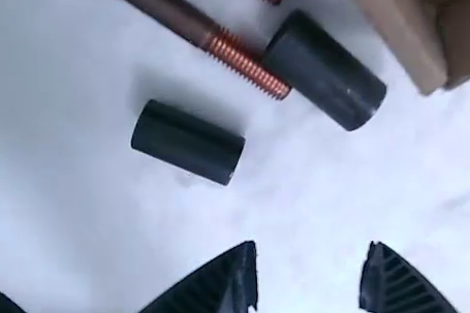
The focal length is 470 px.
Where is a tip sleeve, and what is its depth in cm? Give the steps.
Location: (324, 68)
Endpoints: (276, 33), (375, 110)
Size in the image = √((375 - 276)² + (110 - 33)²) = 125 px
Actual size ≈ 3.5 cm
Distance from the camera = focal length · actual size / size in the image = 470 · 3.5 / 125 = 13.2 cm
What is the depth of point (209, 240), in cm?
19.4
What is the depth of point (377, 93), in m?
0.131
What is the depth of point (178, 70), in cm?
15.1
